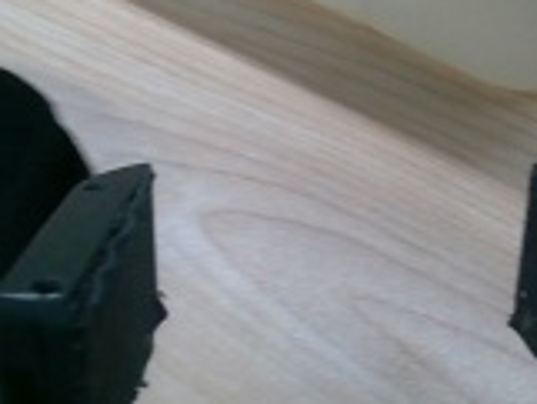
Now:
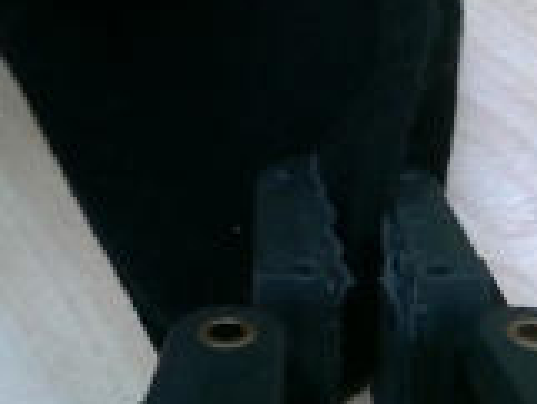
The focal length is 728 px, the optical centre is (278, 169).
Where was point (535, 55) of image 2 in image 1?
out of view
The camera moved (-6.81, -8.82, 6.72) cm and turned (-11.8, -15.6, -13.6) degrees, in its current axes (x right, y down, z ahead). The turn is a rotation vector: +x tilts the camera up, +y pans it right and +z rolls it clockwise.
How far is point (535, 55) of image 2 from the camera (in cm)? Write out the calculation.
In image 1: out of view, so can't triangulate
Depth by eye: about 13.3 cm
